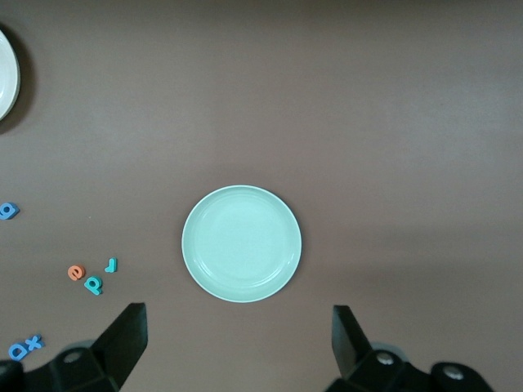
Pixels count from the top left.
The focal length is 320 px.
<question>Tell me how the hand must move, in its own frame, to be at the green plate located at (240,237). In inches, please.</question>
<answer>1.0 inches to the left, 2.1 inches down and 14.8 inches forward.</answer>
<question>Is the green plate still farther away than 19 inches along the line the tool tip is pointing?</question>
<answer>No.</answer>
